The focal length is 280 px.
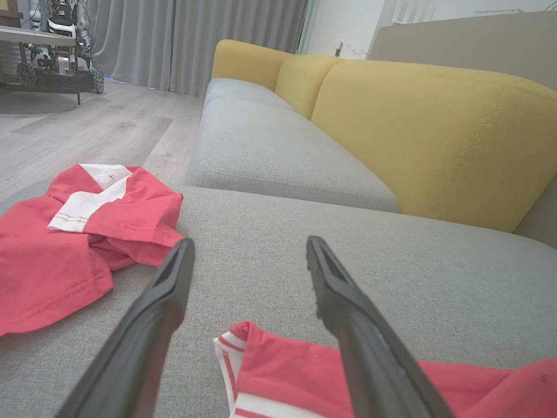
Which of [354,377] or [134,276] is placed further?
[134,276]

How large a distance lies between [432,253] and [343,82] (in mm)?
1127

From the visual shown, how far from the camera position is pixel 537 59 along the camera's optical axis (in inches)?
34.44

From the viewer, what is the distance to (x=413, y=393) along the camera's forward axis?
2.14 inches

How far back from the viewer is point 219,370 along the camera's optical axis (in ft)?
0.659

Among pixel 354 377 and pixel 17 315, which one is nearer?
pixel 354 377

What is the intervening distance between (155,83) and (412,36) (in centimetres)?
294.2

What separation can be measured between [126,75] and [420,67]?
11.279 feet

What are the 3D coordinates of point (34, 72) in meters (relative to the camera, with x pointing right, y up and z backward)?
(-1.955, 1.111, -2.078)

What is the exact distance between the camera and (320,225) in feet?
1.408

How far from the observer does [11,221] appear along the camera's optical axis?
21.9 cm

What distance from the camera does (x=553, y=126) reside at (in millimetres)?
689

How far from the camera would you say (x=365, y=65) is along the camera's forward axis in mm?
1261

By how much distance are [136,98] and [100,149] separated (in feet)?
5.065

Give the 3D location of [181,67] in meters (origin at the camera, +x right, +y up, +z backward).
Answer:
(-1.150, 1.691, -3.345)

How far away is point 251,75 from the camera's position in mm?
2726
